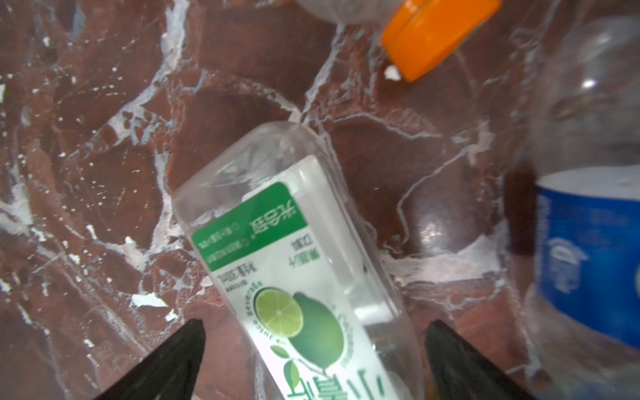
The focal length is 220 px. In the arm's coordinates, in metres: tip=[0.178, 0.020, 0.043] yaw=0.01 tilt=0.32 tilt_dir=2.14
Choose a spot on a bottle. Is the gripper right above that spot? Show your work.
Bottle: at (572, 289)
Spot straight below the gripper: (314, 329)
Gap right in the picture ~ 0.088 m
Gap up in the picture ~ 0.026 m
Picture right, in the arm's axes = (cos(yaw), sin(yaw)) = (cos(0.01), sin(0.01)) = (1.000, 0.010)
Picture up, in the arm's axes = (-sin(yaw), cos(yaw)) = (-0.010, 1.000)
Move = gap right * picture right + gap up * picture up = 0.088 * (1.000, 0.010) + 0.026 * (-0.010, 1.000) = (0.088, 0.027) m
Goal = tip + move = (0.178, 0.020) + (0.088, 0.027) = (0.266, 0.047) m
Length of the move = sqrt(0.088**2 + 0.027**2) = 0.092 m
Lined up (within 0.02 m)? 0.092 >= 0.02, so no
